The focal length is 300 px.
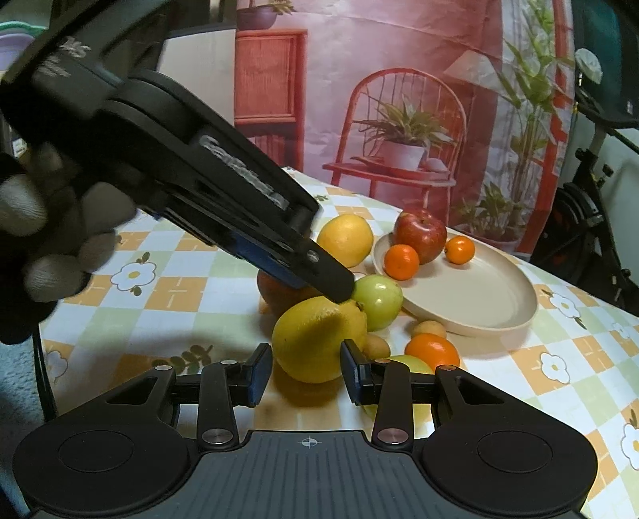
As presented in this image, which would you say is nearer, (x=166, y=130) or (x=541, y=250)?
(x=166, y=130)

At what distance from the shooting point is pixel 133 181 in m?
0.10

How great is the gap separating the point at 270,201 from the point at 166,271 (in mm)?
253

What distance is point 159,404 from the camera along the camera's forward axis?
0.07 meters

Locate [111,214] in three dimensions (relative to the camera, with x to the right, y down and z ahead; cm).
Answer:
(-8.5, -2.8, 10.7)

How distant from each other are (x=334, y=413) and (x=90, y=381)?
184 mm

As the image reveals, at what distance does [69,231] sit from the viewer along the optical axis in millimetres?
94

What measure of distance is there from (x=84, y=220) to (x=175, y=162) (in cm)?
6.0

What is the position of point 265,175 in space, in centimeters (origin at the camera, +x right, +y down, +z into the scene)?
(-1.3, -3.3, 9.0)

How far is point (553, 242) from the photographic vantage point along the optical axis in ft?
3.15

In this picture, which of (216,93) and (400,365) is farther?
(216,93)

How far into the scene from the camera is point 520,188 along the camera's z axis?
2.899 feet

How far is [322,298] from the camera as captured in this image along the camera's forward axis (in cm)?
18.1

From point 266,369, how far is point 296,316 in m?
0.06

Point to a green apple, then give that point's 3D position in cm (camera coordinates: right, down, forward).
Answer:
[378,302], at (5.4, 1.7, 22.1)

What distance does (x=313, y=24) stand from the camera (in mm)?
622

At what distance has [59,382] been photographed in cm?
16.5

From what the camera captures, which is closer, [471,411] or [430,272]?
[471,411]
